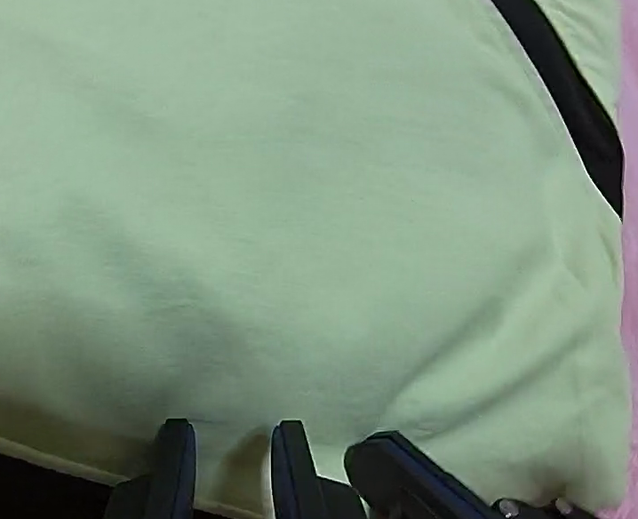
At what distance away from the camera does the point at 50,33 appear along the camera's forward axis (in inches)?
4.79

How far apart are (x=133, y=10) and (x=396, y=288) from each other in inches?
4.14

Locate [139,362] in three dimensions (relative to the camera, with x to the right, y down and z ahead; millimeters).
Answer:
(-40, 23, 119)

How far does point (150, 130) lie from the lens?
0.419 ft

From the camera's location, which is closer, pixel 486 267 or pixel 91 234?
pixel 91 234

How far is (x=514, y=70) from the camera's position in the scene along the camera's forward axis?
0.204 metres

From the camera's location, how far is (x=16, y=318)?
0.107m

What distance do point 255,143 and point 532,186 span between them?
114 mm

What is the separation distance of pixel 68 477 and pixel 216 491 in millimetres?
37

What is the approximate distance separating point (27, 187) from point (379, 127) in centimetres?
9.9

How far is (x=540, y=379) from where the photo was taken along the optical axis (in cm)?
18.9

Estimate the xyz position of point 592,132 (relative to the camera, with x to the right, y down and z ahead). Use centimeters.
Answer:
(12.8, -5.9, 22.9)

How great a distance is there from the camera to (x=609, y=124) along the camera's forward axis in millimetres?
238

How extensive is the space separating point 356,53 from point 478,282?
3.15 inches

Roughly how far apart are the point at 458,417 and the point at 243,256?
8.9 centimetres

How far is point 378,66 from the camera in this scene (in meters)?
0.165

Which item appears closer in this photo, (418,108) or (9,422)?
(9,422)

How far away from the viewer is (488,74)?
194 millimetres

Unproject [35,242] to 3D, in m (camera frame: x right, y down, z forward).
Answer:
(-0.062, -0.005, 0.110)

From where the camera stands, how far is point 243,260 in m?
0.132
